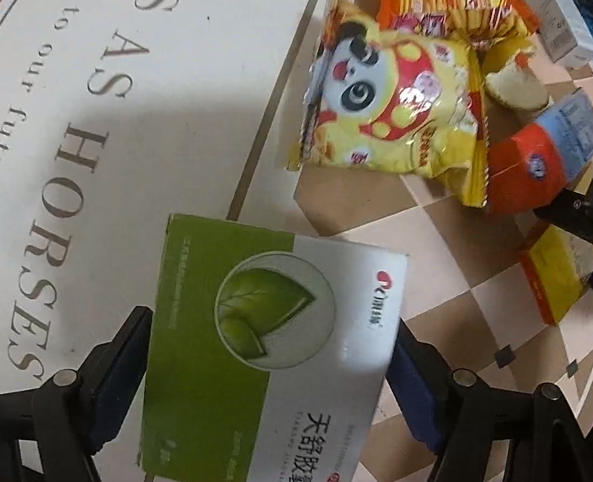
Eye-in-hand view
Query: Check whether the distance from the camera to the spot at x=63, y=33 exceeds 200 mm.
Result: No
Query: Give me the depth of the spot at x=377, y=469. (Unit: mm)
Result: ~130 mm
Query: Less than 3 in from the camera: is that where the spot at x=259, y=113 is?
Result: No
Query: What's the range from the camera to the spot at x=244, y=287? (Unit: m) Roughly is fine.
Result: ~0.08 m
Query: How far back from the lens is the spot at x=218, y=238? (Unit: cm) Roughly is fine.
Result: ~7 cm
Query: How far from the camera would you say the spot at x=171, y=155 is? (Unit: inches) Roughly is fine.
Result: ~5 in
